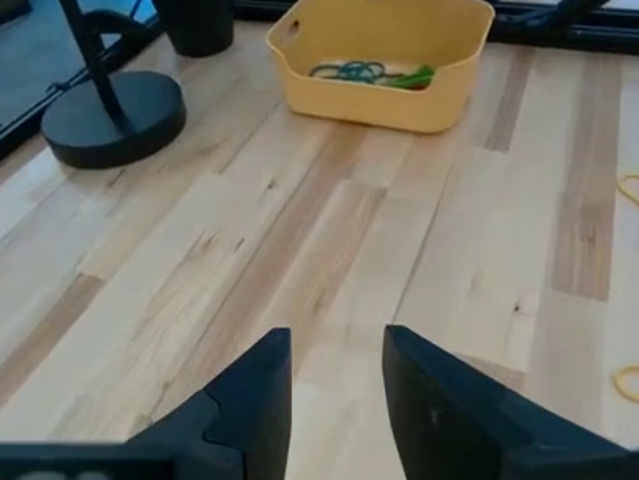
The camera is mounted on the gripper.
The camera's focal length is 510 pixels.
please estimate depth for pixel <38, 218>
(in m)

0.462 m

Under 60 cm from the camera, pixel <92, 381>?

yep

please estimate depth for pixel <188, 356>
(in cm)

34.8 cm

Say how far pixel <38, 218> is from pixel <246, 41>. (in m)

0.374 m

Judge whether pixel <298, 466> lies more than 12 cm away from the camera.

yep

